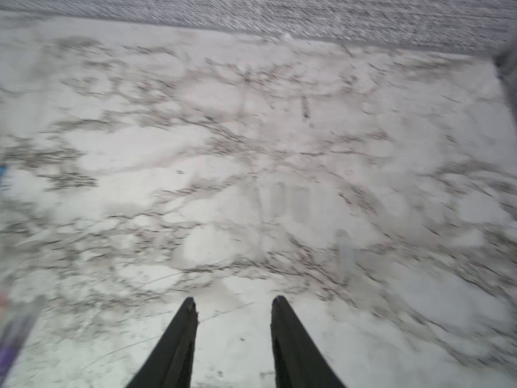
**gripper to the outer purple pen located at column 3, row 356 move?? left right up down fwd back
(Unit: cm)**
22.7 cm left, 14.3 cm down and 5.6 cm forward, gripper frame.

